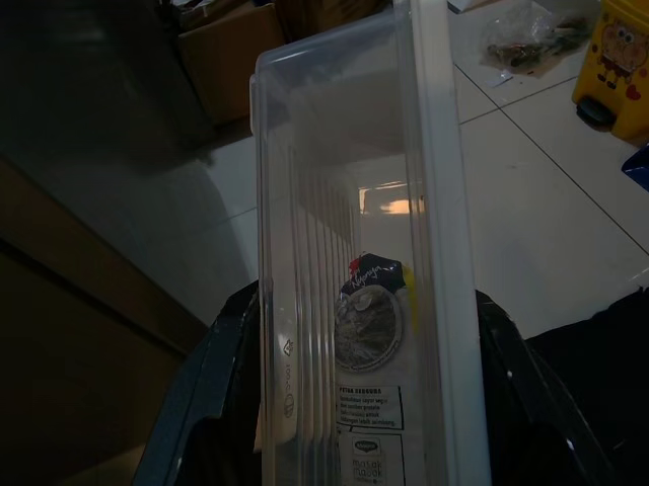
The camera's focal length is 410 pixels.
Q1. For this image, determine the depth of the point at (432, 60).
[A] 0.27 m
[B] 0.08 m
[C] 0.15 m
A1. B

Q2. The point at (383, 363) — depth?
[A] 0.11 m
[B] 0.07 m
A2. A

Q3. Identify the one closer to the camera: the point at (628, 185) or the point at (359, 25).
[A] the point at (628, 185)
[B] the point at (359, 25)
A3. B

Q4. Quick check: how far is the point at (455, 210) from the point at (526, 93)?
[A] 1.12 m
[B] 0.55 m
[C] 2.26 m
[D] 4.56 m
A4. A

Q5. What's the distance from my viewpoint to the point at (455, 210)?
[A] 0.04 m
[B] 0.07 m
A5. B

Q6. What is the Euclidean distance between the point at (432, 60) and the point at (543, 177)?
[A] 0.94 m
[B] 0.64 m
A6. A

Q7. What is the distance between the camera and the point at (526, 93)?
[A] 1.93 m
[B] 1.01 m
A7. B

Q8. How far off is the point at (383, 363) from the point at (628, 185)?
[A] 3.47 m
[B] 0.99 m
[C] 1.85 m
A8. B

